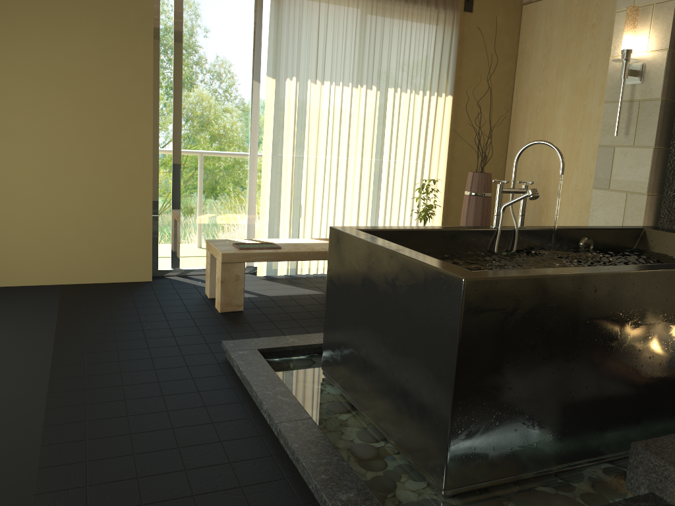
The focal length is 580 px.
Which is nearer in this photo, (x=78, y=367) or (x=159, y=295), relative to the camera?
(x=78, y=367)

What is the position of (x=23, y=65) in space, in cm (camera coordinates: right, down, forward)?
(-212, -121, 395)

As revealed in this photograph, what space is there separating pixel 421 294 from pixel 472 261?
763mm

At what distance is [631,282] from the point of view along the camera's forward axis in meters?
2.05

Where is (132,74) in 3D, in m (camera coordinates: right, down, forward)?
(-1.48, -1.23, 4.22)

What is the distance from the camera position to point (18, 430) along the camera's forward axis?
7.20 feet

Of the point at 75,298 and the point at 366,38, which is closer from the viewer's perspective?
the point at 75,298

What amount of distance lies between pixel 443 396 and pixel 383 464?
0.41 m

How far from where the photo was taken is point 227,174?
15.7ft

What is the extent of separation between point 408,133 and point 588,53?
1.58 meters

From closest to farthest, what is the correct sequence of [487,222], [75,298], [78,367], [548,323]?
[548,323], [78,367], [75,298], [487,222]

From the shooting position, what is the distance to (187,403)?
2497mm

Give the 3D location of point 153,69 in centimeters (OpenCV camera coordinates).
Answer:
(-139, -132, 443)

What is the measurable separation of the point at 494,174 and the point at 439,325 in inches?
159

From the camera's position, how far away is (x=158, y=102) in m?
4.48

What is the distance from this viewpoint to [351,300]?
251 centimetres

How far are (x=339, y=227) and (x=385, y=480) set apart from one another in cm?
114

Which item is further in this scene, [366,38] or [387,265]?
[366,38]

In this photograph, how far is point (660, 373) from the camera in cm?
220

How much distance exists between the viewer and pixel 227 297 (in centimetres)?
381

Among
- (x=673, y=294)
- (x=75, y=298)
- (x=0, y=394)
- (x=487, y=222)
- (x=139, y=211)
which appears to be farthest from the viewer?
(x=487, y=222)

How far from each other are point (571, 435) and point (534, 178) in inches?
143

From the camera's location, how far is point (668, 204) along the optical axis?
12.4 ft
